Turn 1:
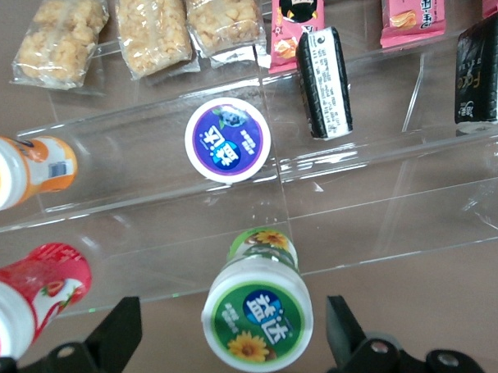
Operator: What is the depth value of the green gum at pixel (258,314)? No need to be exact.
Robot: The green gum at pixel (258,314) sits about 15 cm away.
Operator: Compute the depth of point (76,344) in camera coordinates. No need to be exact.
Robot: Maybe 10 cm.
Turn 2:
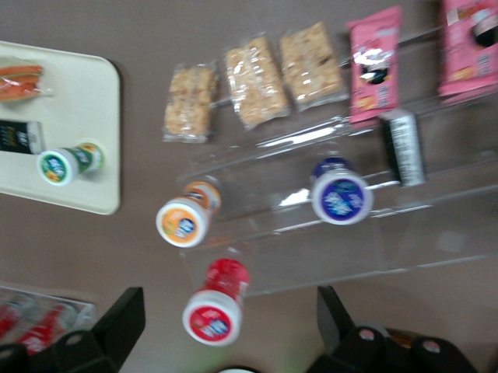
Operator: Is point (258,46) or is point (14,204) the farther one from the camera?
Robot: That would be point (14,204).
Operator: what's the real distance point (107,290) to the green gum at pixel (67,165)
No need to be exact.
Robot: It comes to 30 cm.
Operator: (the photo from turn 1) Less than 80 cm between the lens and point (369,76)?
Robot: Yes.
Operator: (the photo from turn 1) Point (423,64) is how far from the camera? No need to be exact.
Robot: 34 cm from the camera.
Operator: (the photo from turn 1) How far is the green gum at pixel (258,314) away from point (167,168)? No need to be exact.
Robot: I get 26 cm.
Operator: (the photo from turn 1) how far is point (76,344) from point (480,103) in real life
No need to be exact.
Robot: That's roughly 28 cm.
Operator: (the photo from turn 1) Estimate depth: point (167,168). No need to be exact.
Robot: 38 cm.
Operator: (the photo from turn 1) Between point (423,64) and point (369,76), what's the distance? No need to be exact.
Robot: About 6 cm.
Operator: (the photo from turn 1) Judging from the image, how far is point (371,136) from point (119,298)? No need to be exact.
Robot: They're about 30 cm apart.
